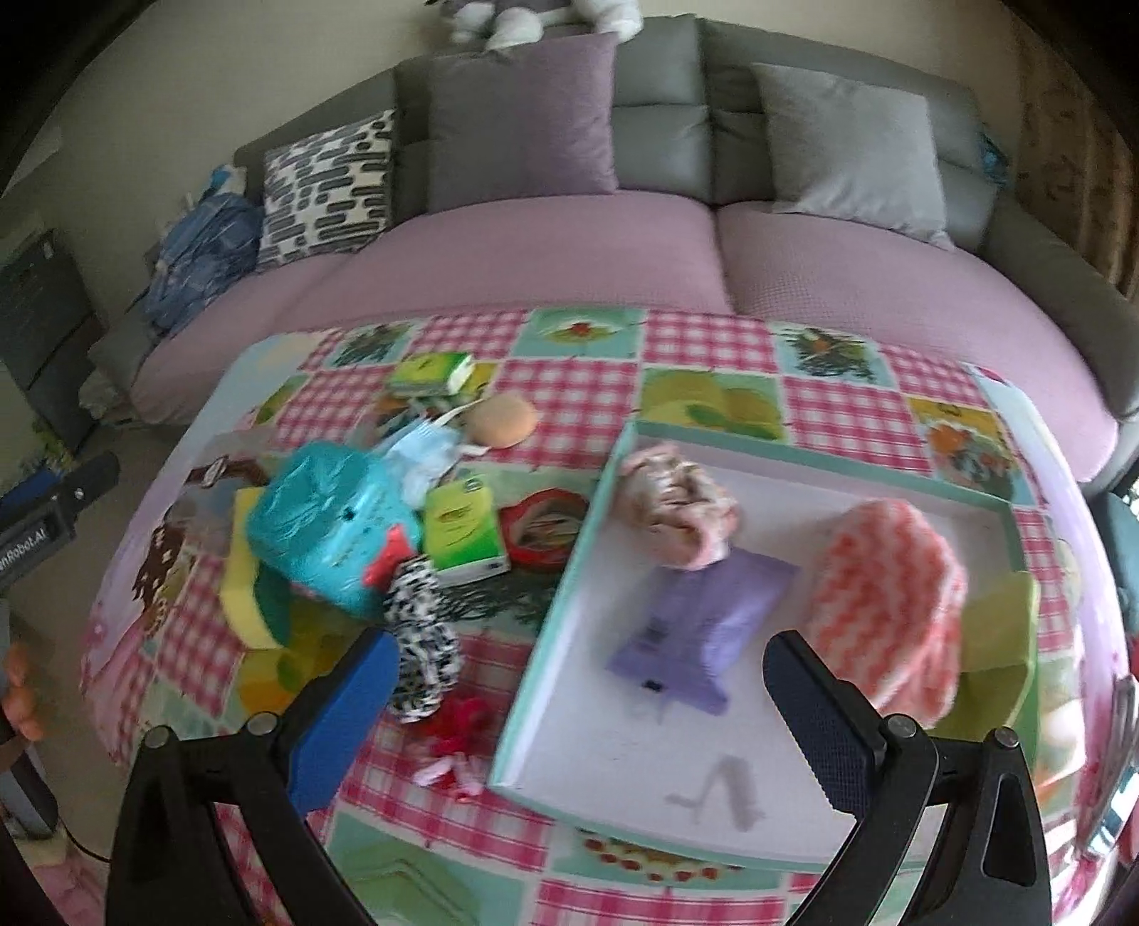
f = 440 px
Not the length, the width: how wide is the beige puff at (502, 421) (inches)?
Around 2.3 in
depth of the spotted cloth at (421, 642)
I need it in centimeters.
Around 18.6 cm
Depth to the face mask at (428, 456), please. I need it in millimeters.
Around 302 mm
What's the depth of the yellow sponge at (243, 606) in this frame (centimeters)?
Around 19.0 cm
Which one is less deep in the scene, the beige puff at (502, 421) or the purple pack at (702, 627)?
The purple pack
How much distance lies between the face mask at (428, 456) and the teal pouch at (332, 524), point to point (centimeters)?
Around 12.3 cm
